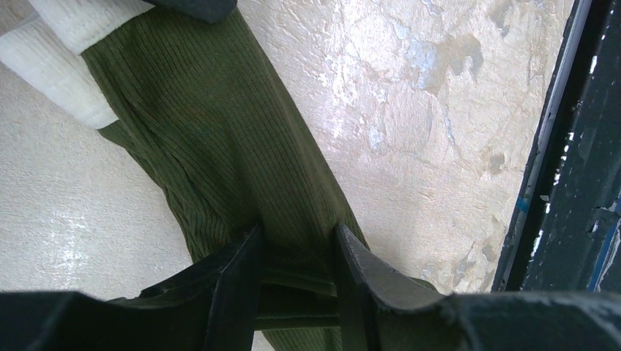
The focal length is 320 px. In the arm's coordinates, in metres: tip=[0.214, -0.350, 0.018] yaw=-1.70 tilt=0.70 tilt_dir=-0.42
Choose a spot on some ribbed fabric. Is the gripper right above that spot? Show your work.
Ribbed fabric: at (35, 55)
Going straight down, the gripper lands at: (299, 229)
Offset right in the image ≈ -0.089 m
Offset up in the image ≈ 0.069 m
Image right, in the arm's axes = (cos(yaw), sin(yaw)) = (cos(-1.70), sin(-1.70)) = (-0.129, -0.992)
Image up, in the arm's axes = (-sin(yaw), cos(yaw)) = (0.992, -0.129)
Move = offset right × image right + offset up × image up = -0.089 × (-0.129, -0.992) + 0.069 × (0.992, -0.129) = (0.080, 0.079) m
New position = tip + move = (0.214, -0.350) + (0.080, 0.079) = (0.294, -0.271) m
Distance to move = √(0.080² + 0.079²) = 0.112 m
Lined up (within 0.02 m)? 0.112 ≥ 0.02, so no
